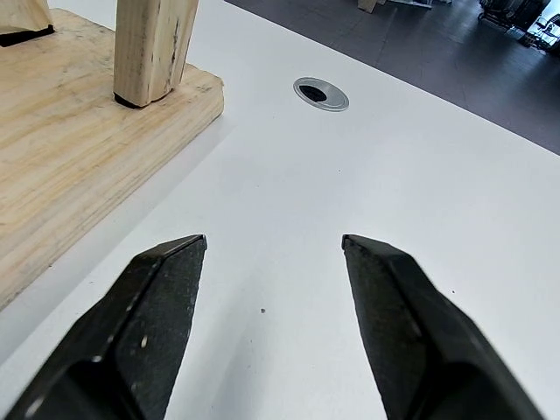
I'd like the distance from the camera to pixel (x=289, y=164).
19.7 centimeters
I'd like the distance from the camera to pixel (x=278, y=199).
17.4 centimeters
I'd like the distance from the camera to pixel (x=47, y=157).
11.9 centimeters
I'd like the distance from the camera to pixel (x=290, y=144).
21.1 centimeters
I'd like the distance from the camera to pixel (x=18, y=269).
10.7 centimeters
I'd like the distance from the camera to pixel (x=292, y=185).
18.5 centimeters
